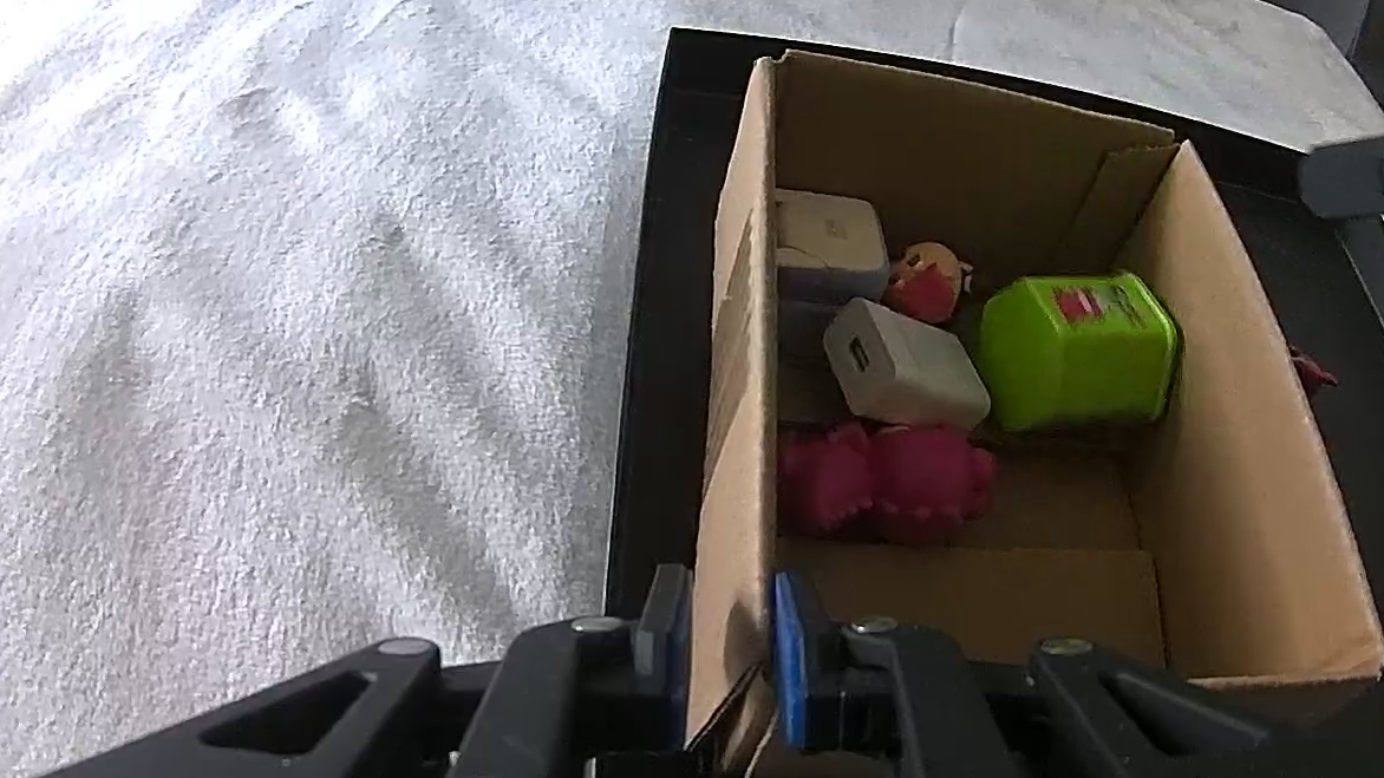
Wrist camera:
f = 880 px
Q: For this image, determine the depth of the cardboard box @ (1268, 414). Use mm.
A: approx. 217 millimetres
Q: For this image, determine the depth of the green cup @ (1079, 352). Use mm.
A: approx. 258 millimetres
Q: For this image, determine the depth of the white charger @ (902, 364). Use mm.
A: approx. 259 millimetres
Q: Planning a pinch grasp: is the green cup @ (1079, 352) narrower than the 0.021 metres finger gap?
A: no
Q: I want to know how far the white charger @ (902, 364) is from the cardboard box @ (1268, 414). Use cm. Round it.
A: approx. 11 centimetres
